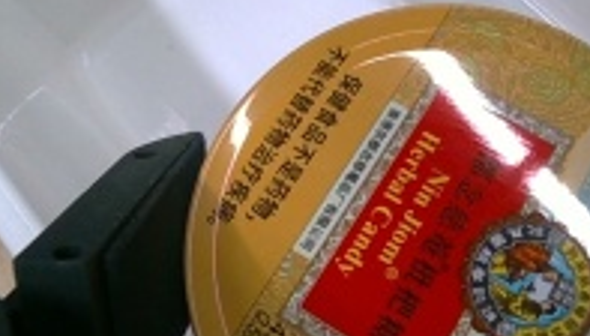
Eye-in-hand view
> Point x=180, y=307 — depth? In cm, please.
About 8.8 centimetres from the camera.
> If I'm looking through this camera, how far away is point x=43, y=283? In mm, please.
The camera is 69 millimetres from point x=43, y=283.
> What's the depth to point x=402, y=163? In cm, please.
8.3 centimetres, roughly.
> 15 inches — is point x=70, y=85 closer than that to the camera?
yes
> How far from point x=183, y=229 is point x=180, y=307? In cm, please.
About 1.0 centimetres apart.
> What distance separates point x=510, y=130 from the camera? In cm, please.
It's about 8.2 centimetres away.
